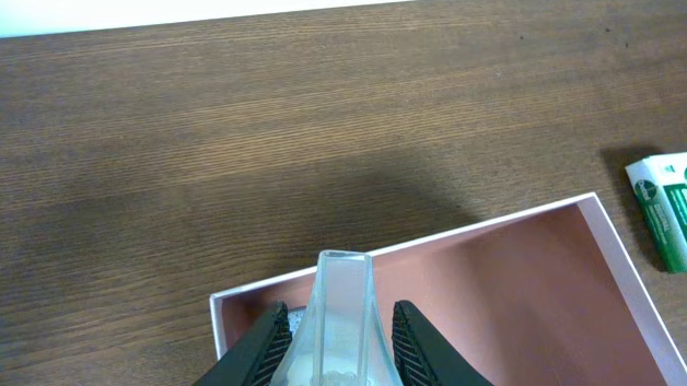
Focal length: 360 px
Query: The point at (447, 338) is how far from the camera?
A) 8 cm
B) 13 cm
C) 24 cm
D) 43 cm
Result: C
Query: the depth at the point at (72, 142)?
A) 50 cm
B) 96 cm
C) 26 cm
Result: C
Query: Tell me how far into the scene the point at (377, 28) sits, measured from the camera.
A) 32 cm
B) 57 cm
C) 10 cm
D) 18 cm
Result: A
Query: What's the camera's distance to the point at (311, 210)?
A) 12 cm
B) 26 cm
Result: B
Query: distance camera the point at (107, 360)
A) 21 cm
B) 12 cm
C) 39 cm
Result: A
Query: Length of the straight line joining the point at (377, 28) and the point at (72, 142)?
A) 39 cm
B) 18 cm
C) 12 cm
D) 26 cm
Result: D
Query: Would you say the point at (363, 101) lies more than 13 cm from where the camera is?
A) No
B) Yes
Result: B
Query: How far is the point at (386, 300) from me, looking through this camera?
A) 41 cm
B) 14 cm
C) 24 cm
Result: C
